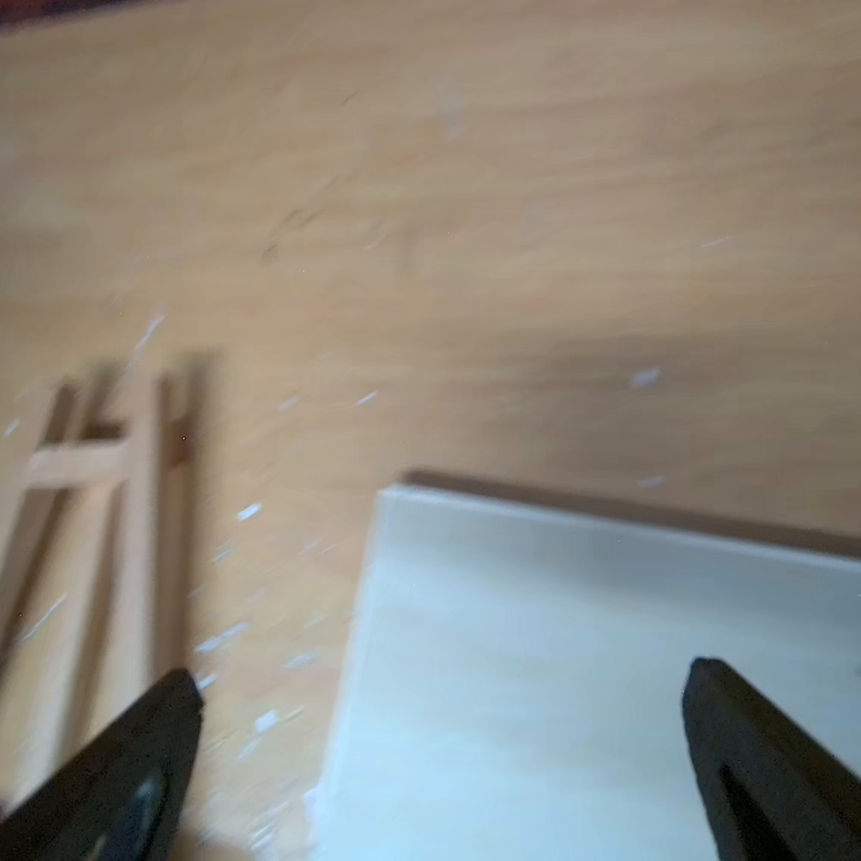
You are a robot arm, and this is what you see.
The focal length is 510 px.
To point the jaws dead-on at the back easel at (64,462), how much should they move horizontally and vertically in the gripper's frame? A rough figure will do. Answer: left by 9 in; down by 3 in
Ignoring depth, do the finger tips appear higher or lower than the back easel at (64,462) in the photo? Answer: lower
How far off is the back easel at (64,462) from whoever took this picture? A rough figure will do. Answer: approximately 12 in
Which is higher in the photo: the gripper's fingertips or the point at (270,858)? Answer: the gripper's fingertips
